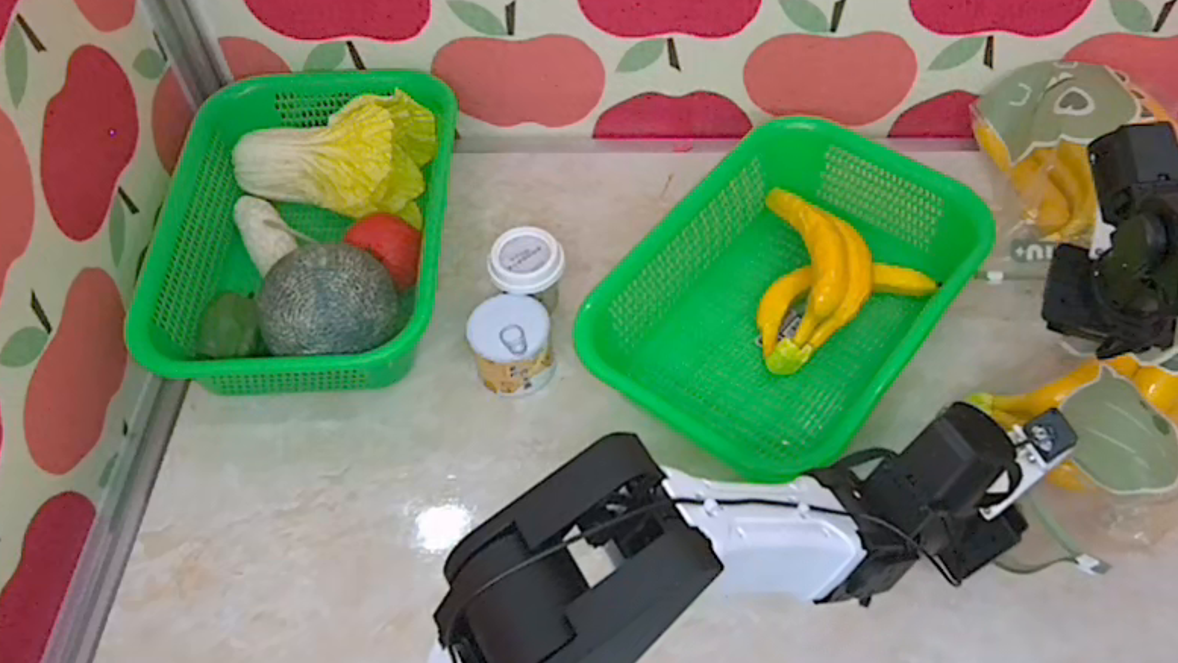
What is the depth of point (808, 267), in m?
1.045
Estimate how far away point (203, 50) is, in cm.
115.3
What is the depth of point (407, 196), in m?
1.174
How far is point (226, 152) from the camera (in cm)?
114.3
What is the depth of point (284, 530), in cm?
94.9
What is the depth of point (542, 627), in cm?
53.5
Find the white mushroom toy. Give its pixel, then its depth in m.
(264, 237), 1.100 m
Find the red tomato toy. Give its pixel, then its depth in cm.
(382, 234), 106.6 cm
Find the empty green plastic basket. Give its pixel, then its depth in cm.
(676, 319), 107.7 cm
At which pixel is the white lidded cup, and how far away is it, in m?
(526, 261), 1.048 m
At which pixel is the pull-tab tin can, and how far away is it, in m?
(510, 336), 1.008 m
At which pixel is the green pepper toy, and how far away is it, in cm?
(231, 325), 101.5 cm
